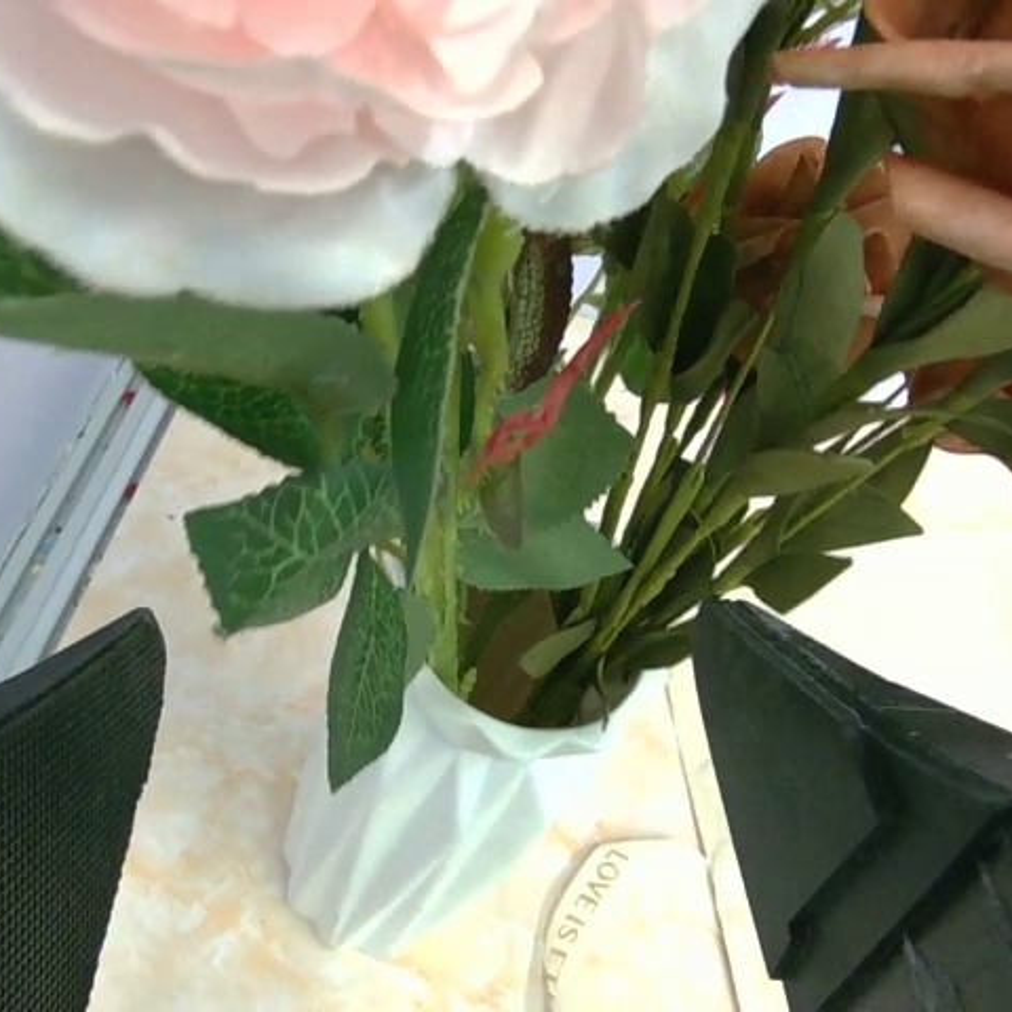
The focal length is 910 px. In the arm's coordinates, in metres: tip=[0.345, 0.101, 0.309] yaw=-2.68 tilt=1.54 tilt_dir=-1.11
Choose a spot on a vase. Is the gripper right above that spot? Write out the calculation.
Vase: pixel (403, 842)
Going straight down, the gripper lands at: (303, 981)
Error right in the picture ≈ 0.015 m
Error up in the picture ≈ 0.005 m
Picture right, in the arm's axes = (cos(yaw), sin(yaw)) = (cos(-2.68), sin(-2.68)) = (-0.895, -0.445)
Picture up, in the arm's axes = (-sin(yaw), cos(yaw)) = (0.445, -0.895)
Move = error right * picture right + error up * picture up = 0.015 * (-0.895, -0.445) + 0.005 * (0.445, -0.895) = (-0.011, -0.011) m
Target = tip + move = (0.345, 0.101) + (-0.011, -0.011) = (0.334, 0.090) m
Distance to move = sqrt((-0.011)^2 + (-0.011)^2) = 0.016 m
Lined up (within 0.02 m)? 0.016 < 0.02, so yes
